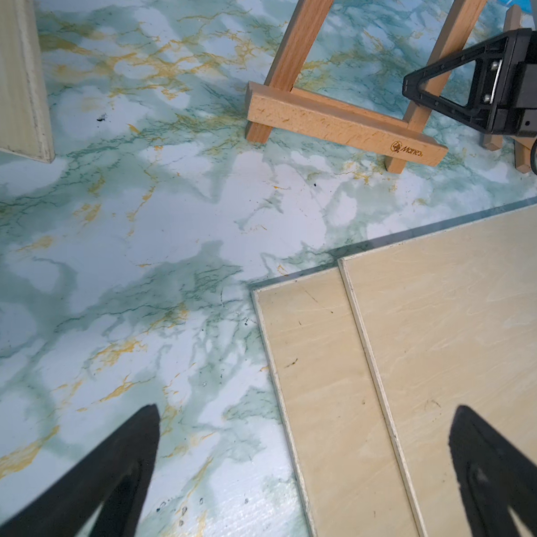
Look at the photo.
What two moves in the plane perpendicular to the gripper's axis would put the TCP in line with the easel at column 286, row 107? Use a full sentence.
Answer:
Move the gripper 1 cm to the left and 8 cm up.
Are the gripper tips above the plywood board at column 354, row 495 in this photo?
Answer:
Yes.
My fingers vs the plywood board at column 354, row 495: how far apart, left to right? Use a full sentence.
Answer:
Lining my fingers up with the plywood board at column 354, row 495 takes a sideways move of 4 cm to the right.
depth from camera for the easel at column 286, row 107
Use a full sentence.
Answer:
The z-distance from the camera to the easel at column 286, row 107 is 23 cm.
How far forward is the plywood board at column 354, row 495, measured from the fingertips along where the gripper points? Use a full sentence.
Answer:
Depth-wise, along the approach, the plywood board at column 354, row 495 lies in front of the fingers by 7 cm.
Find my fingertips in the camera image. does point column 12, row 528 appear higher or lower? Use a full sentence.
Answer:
In the camera image, point column 12, row 528 appears lower than the fingertips.
